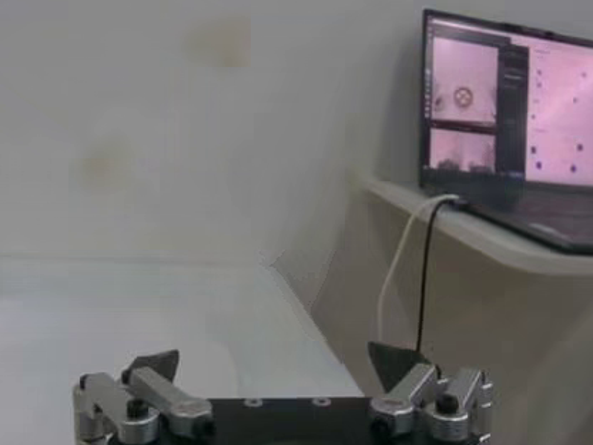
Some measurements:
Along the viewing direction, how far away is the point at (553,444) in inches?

39 inches

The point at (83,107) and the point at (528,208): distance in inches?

23 inches

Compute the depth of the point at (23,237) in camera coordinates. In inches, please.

25 inches

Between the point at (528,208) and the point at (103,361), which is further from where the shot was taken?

the point at (528,208)

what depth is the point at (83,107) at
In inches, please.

24 inches

